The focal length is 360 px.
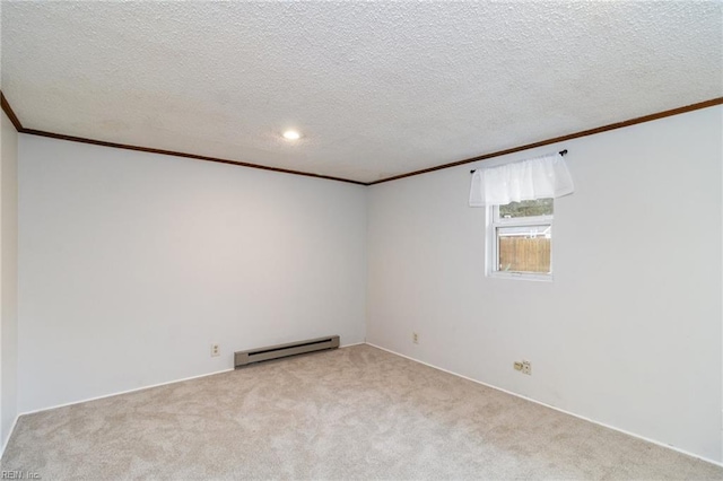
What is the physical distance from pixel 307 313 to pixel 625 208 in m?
3.37

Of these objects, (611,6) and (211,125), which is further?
(211,125)

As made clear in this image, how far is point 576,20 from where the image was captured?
1.45 metres

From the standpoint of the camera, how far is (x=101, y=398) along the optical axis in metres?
3.09

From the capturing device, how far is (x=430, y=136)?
291cm

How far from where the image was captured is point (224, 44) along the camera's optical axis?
1610mm

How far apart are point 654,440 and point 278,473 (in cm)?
248

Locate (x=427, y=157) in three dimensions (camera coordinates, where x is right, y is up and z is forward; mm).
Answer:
(661, 831, 3578)

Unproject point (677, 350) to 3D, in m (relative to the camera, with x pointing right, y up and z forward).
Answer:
(2.07, -0.72, 2.34)

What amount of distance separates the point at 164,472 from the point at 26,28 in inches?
91.8

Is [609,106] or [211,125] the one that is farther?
[211,125]

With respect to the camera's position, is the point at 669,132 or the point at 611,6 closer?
the point at 611,6

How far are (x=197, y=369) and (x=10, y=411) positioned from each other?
137 centimetres

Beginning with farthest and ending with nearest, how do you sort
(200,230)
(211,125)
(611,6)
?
(200,230)
(211,125)
(611,6)

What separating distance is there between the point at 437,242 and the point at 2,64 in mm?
3567

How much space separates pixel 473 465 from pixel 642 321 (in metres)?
1.54

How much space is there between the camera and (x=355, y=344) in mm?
4848

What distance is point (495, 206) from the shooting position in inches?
139

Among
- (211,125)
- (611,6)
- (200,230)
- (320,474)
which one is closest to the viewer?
(611,6)

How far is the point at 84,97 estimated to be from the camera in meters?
2.23

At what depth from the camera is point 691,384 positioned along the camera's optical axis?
7.49 ft

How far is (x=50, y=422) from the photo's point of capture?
8.66 ft

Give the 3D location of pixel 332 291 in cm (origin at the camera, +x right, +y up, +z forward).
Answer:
(-38, -67, 468)
